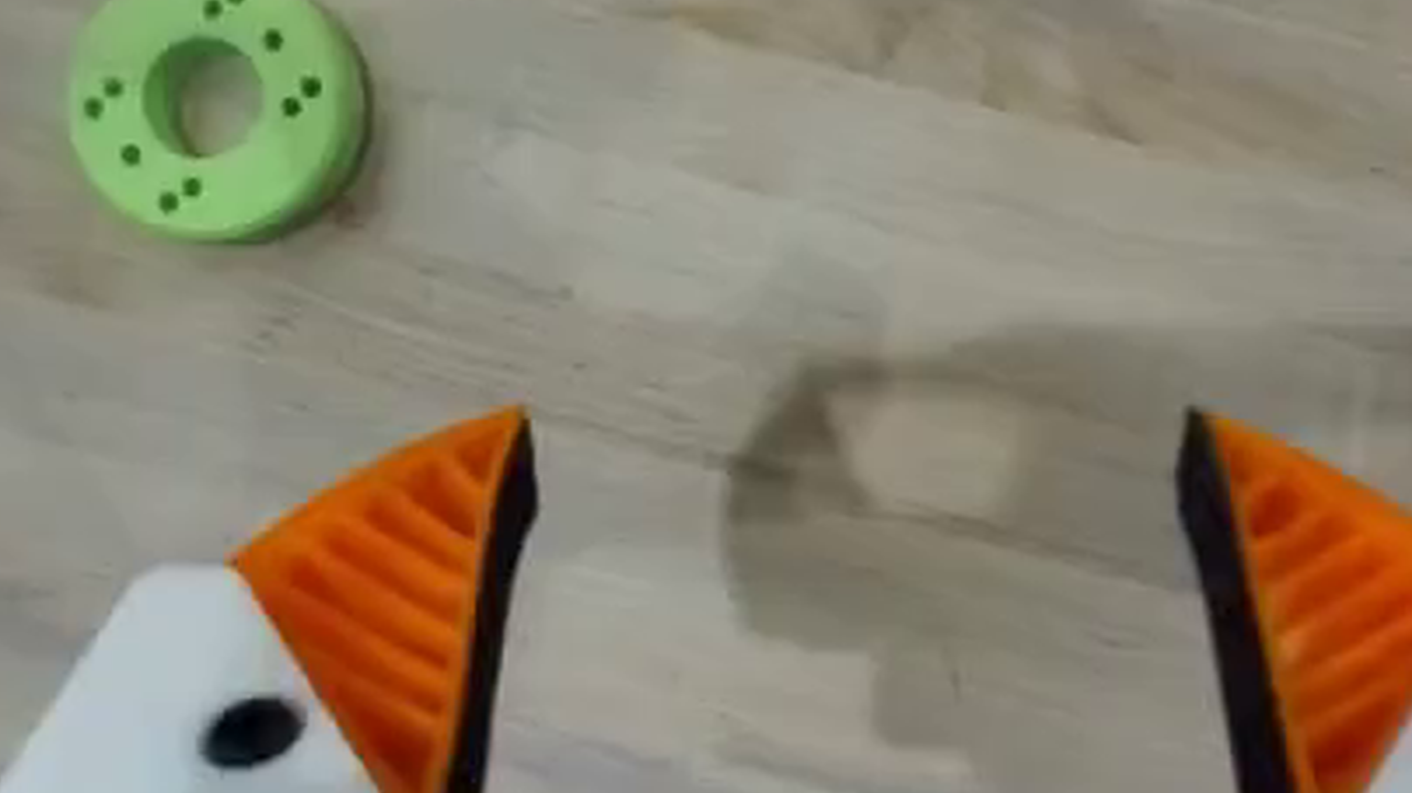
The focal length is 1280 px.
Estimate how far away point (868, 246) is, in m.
0.419
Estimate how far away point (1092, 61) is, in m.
0.418
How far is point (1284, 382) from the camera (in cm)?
41.6
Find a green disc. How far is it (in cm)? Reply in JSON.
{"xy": [204, 8], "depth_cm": 40.3}
